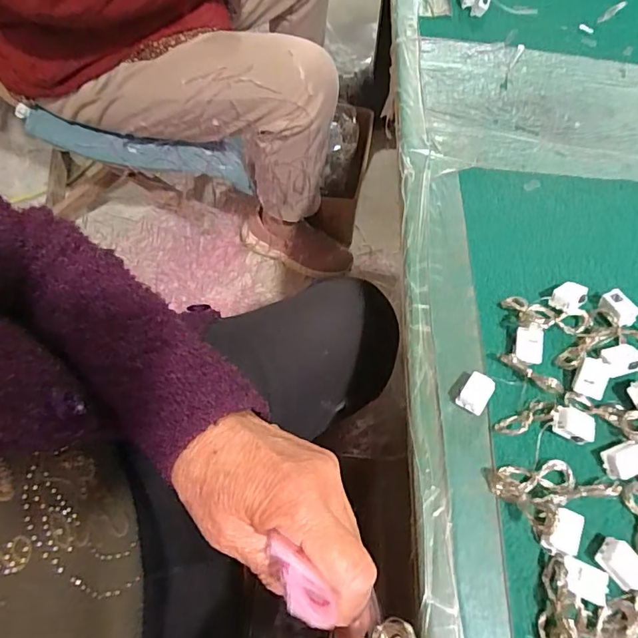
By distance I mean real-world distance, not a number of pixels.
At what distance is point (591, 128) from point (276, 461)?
0.493m

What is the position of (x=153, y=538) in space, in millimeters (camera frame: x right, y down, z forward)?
(-112, 148, 320)

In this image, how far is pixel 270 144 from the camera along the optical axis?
29.24 inches

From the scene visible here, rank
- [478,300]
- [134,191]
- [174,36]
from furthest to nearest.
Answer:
[134,191], [174,36], [478,300]

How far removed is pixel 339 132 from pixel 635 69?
0.594 meters

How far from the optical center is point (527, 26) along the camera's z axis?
0.575m

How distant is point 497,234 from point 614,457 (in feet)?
0.678

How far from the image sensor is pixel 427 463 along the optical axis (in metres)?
0.335

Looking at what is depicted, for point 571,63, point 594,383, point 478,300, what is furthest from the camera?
point 571,63

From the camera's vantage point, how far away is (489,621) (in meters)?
0.292

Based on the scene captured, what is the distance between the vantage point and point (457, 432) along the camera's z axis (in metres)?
0.347

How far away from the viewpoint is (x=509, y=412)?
0.355 metres

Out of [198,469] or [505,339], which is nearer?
[198,469]

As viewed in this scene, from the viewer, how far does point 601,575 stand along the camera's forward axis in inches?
11.64

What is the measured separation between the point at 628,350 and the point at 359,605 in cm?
28.8

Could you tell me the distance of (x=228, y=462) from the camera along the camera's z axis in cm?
23.0

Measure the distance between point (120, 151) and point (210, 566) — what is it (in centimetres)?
71.7

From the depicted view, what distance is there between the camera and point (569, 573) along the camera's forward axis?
29.5 centimetres

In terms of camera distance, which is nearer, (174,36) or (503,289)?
(503,289)

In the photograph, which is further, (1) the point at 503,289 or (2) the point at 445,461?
(1) the point at 503,289

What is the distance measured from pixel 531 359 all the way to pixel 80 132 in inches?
30.83

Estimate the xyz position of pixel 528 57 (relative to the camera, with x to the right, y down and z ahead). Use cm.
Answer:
(24.4, -30.4, 55.2)

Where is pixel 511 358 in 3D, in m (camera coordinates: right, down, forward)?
(0.144, 0.030, 0.355)
